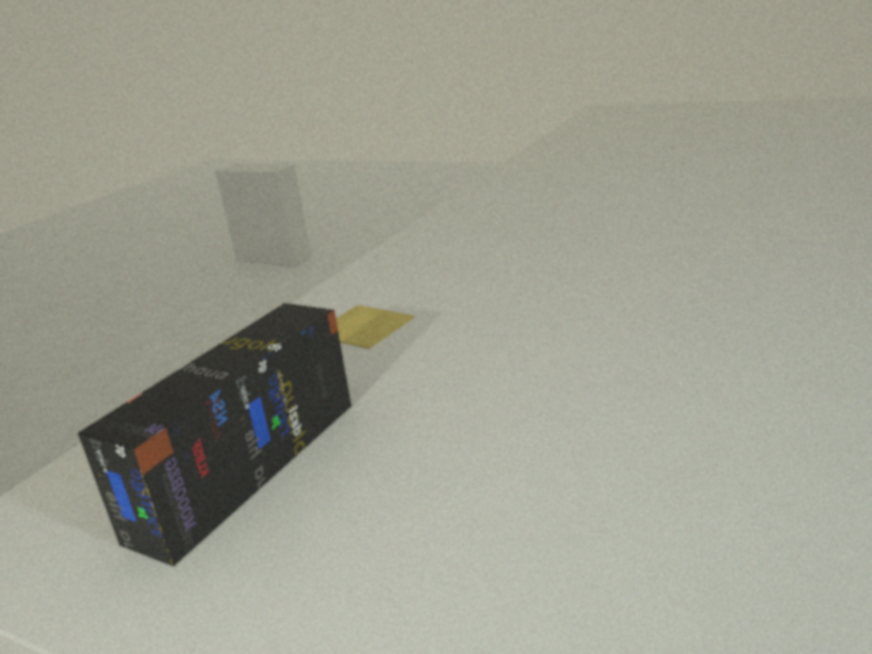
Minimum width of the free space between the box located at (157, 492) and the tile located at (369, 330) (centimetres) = 9.5
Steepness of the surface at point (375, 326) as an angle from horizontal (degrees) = 0
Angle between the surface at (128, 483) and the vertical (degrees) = 0
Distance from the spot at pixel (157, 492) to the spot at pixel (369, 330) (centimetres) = 33.5
